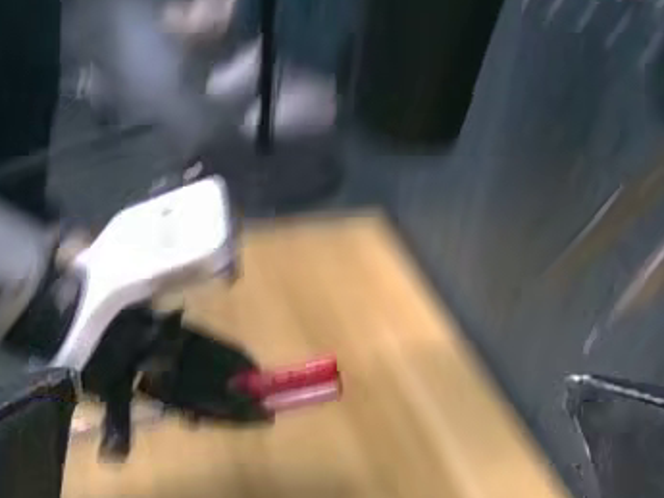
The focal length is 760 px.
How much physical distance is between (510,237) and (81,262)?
265mm

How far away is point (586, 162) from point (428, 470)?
186 mm

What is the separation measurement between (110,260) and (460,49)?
0.189 m

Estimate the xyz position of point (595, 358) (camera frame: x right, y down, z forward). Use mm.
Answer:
(137, 58, 406)

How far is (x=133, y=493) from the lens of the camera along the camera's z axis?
0.392 meters

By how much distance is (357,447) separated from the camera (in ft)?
1.439

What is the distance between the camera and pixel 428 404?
474 millimetres

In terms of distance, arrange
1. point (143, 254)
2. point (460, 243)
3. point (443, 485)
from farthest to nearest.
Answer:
1. point (460, 243)
2. point (443, 485)
3. point (143, 254)

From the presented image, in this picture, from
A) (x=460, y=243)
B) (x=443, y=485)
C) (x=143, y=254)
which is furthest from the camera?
(x=460, y=243)

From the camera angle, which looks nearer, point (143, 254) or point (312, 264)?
point (143, 254)

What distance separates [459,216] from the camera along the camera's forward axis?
53.4cm

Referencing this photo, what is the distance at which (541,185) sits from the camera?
436mm

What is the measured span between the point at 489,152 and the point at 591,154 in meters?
0.099

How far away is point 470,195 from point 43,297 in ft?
0.970

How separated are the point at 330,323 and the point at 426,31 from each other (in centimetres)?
23.3

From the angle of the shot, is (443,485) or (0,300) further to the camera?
(443,485)

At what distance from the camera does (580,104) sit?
15.67 inches

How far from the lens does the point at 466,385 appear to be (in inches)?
19.48

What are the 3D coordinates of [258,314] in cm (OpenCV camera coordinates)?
(-5.2, 4.7, 53.6)

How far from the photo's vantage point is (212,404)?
14.24 inches

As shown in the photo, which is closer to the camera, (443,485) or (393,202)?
(443,485)

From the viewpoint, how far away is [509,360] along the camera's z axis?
0.485 metres

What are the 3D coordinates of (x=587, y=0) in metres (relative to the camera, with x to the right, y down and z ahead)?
(0.122, -0.119, 0.386)
